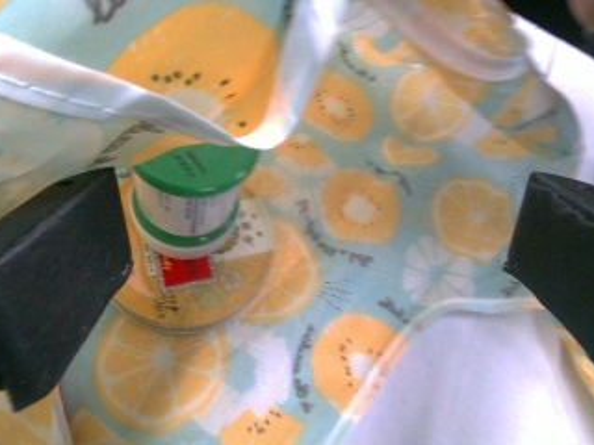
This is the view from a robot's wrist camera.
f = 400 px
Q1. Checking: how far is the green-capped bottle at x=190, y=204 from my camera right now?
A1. 4.9 in

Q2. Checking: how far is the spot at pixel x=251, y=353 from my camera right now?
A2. 6.5 in

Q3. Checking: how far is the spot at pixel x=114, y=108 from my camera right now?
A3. 2.6 in

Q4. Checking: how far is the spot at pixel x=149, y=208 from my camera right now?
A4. 5.2 in

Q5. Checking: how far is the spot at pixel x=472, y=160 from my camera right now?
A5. 9.1 in

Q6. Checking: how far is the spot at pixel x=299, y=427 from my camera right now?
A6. 6.3 in

